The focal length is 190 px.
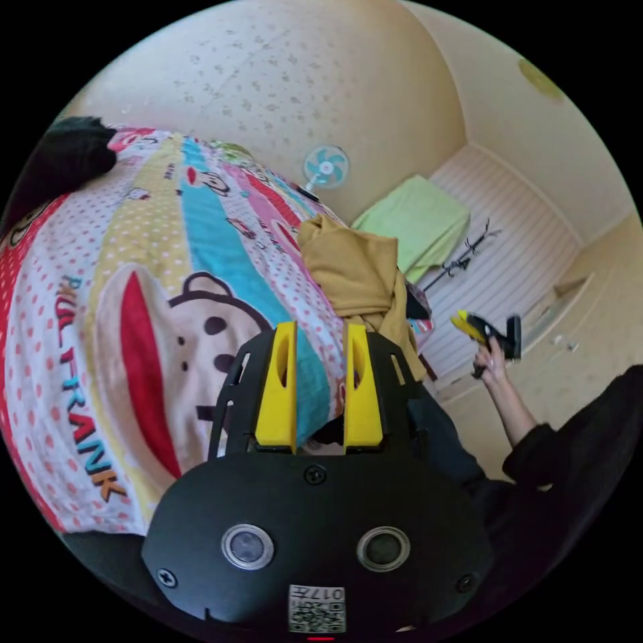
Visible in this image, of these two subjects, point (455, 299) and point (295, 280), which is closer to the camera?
point (295, 280)

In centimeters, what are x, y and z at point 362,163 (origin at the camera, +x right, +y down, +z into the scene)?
(38.4, -163.3, 145.0)

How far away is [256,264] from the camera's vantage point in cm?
28.7

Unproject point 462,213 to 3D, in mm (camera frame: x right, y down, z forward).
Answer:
(1547, -1267, 1550)

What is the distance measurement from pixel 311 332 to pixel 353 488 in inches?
8.35

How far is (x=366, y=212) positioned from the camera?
2.062 meters

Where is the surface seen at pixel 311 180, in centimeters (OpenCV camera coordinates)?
(-10.3, -114.6, 121.9)

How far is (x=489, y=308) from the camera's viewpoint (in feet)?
5.806

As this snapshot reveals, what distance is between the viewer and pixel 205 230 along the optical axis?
0.239 metres

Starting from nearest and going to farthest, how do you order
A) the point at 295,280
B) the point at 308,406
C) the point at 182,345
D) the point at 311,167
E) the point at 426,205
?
the point at 182,345, the point at 308,406, the point at 295,280, the point at 311,167, the point at 426,205

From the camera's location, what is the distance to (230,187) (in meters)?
0.454

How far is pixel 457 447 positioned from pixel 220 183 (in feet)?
2.948

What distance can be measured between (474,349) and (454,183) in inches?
87.64

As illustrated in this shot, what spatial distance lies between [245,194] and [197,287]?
1.659 feet

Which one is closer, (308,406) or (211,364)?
(211,364)

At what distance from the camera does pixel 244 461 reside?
47mm

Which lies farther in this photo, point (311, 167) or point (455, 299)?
point (455, 299)

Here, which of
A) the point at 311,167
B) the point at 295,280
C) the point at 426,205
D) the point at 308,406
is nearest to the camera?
the point at 308,406

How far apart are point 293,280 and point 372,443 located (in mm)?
300

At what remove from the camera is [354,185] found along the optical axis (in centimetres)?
166.2

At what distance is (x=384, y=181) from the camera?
69.13 inches

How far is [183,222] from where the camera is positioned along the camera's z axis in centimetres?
21.1

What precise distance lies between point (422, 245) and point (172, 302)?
221.3 centimetres
